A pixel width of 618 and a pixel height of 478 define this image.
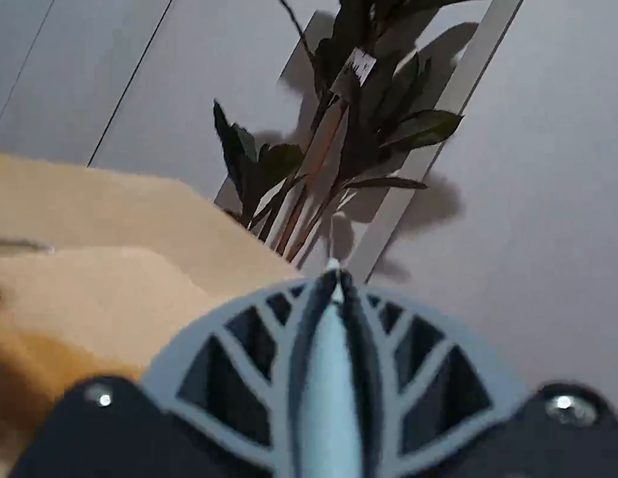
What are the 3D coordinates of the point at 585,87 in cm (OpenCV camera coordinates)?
(75.5, -39.2, 149.7)

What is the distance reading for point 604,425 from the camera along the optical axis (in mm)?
77

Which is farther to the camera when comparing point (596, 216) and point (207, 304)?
point (596, 216)

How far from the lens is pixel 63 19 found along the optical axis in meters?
2.302

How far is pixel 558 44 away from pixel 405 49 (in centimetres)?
43.9

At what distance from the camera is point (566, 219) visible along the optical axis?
1529 millimetres

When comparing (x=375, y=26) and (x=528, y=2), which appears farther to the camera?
(x=528, y=2)

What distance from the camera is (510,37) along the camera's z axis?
1.598 metres

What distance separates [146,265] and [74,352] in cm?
12.7

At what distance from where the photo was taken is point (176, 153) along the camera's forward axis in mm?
2185

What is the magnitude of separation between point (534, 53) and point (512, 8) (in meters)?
0.147

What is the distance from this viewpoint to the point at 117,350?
314 mm

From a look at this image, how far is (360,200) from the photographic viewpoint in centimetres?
161.8

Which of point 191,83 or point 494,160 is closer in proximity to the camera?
point 494,160

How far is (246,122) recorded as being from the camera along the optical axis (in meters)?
2.025

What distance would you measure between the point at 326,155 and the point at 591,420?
4.821ft

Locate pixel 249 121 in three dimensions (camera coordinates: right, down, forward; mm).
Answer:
(-213, -394, 2018)
